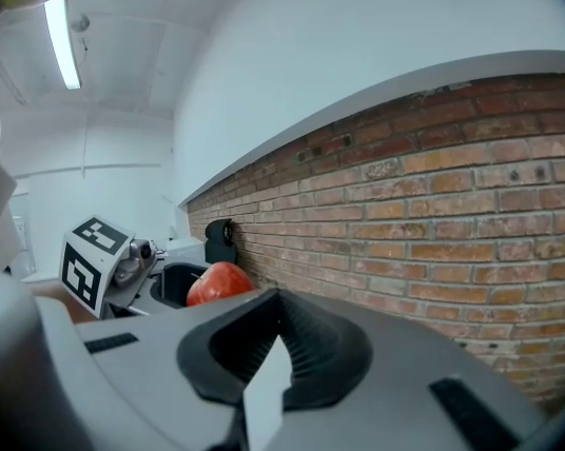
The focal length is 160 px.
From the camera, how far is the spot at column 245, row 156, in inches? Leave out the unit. 24.8
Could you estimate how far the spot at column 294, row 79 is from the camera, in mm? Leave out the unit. 366
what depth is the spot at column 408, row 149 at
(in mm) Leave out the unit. 316
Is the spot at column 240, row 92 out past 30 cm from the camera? yes
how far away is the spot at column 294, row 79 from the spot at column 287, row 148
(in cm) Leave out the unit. 27.2
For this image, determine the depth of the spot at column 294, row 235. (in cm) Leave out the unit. 66.4
